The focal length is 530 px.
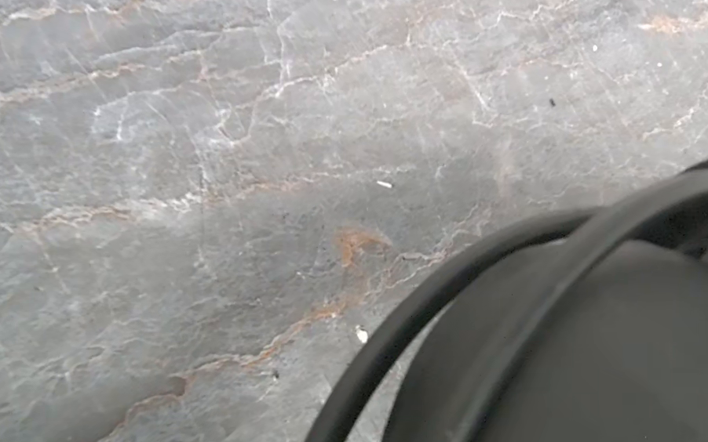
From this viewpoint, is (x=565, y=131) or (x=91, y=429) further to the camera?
(x=565, y=131)

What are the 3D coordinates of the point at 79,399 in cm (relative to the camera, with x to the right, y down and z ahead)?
(-6.7, 4.1, 12.5)

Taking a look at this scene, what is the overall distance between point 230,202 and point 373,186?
5.0 cm

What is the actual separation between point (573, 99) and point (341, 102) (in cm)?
11.8

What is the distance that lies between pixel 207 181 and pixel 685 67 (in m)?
0.271

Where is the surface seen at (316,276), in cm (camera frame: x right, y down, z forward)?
(-1.1, 1.7, 16.3)

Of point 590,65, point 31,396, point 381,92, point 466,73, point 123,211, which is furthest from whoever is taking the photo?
point 590,65

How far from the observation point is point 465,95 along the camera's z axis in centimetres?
22.2

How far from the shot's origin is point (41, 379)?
4.88 inches

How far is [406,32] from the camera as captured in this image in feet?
0.728

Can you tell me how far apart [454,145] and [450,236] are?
0.037 metres

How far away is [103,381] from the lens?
0.129 meters

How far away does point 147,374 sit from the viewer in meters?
0.133

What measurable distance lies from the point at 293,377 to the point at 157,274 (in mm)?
46

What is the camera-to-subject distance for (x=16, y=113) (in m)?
0.149

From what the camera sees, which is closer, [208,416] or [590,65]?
[208,416]

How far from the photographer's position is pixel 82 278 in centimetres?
13.7

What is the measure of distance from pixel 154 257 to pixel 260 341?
0.036m

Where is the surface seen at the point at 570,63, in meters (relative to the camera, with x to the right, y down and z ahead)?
(0.101, -0.066, 0.259)

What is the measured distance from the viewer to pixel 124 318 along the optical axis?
0.449ft

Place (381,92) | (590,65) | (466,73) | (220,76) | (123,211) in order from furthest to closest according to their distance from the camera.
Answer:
1. (590,65)
2. (466,73)
3. (381,92)
4. (220,76)
5. (123,211)

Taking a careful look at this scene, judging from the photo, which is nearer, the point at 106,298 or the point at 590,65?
the point at 106,298

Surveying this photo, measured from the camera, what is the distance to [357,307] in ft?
0.538
